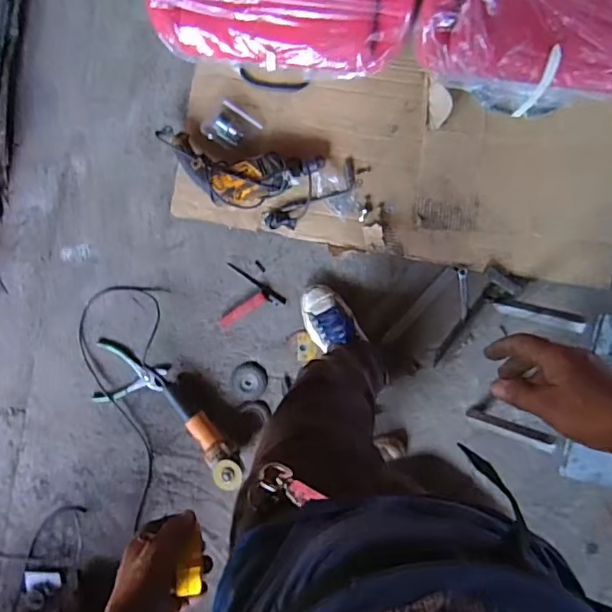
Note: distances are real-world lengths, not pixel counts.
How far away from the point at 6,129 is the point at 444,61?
3.391 ft

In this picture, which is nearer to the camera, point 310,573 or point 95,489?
point 310,573

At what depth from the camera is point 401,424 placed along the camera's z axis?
1.263 metres

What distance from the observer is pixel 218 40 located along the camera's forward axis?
3.408 ft

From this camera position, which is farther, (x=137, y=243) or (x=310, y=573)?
(x=137, y=243)

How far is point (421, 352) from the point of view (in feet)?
4.115

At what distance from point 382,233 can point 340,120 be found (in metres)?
0.284

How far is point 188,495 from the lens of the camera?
129.9 centimetres

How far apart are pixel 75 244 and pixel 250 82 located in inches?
22.69

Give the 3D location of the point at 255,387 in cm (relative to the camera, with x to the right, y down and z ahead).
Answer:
(-12.2, 18.9, 125.9)

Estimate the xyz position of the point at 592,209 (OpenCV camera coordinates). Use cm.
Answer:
(64.2, -22.3, 122.7)

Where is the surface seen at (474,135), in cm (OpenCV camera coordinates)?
(37.7, -38.6, 119.0)

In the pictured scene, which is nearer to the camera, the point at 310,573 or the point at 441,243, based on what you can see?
the point at 310,573

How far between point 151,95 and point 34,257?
493mm

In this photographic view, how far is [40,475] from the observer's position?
130.2 cm

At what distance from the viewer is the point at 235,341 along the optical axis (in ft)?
4.125

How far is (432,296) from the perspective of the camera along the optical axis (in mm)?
1252

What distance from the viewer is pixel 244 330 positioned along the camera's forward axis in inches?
49.44

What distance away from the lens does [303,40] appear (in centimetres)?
104.2

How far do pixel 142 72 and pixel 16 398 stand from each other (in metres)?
0.865

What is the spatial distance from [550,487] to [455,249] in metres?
0.586
